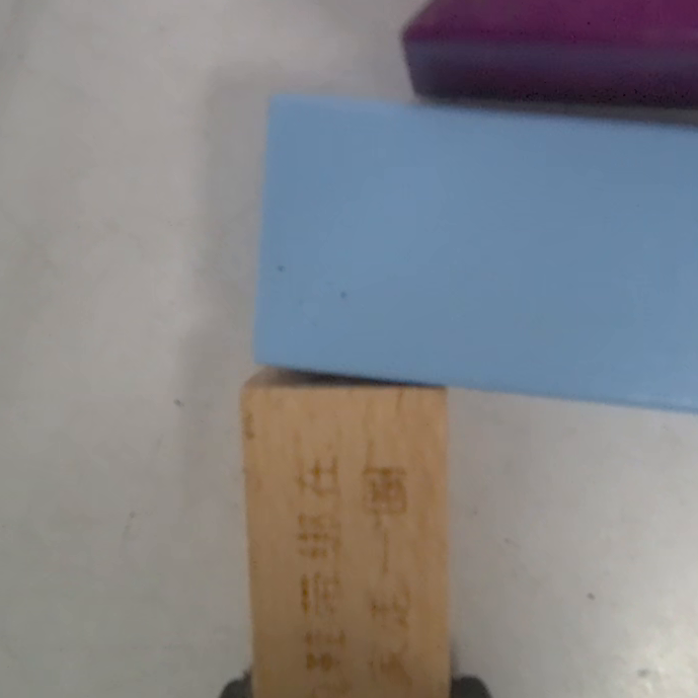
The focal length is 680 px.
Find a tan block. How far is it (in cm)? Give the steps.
Pixel: (345, 533)
Edge pixels: (251, 650), (448, 647)
Span in the image = √((448 − 251)² + (650 − 647)²) = 197 px
True span ≈ 2.3 cm
Depth = focal length × true span / span in the image = 680 × 2.3 / 197 = 7.9 cm
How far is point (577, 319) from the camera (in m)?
0.070
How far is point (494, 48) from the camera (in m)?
0.064
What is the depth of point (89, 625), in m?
0.098
